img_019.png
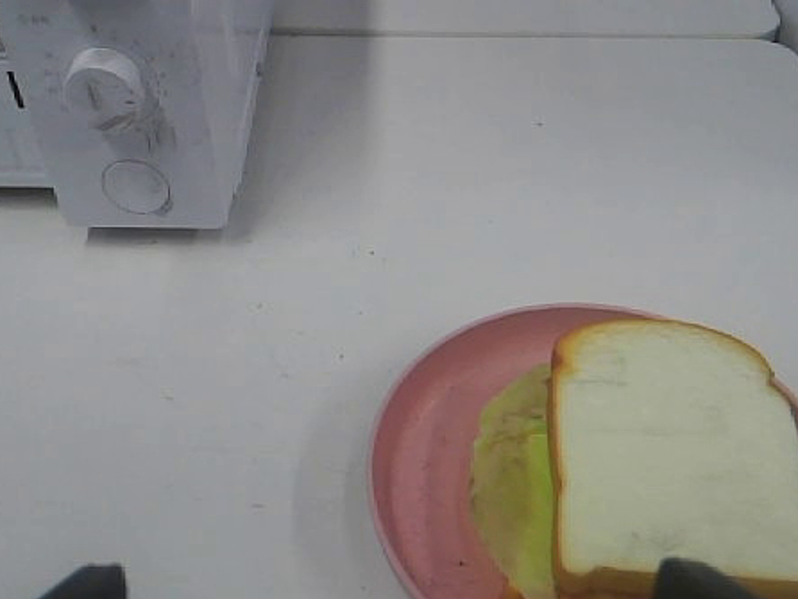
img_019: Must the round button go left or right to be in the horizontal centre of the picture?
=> right
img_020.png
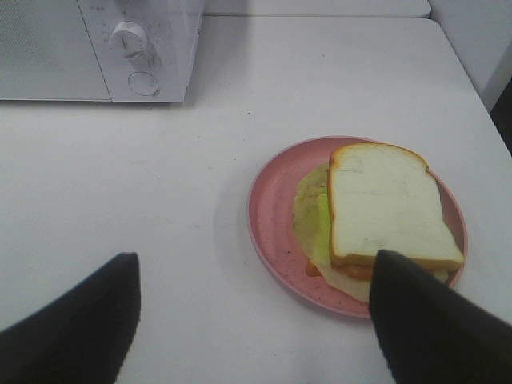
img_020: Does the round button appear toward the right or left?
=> left
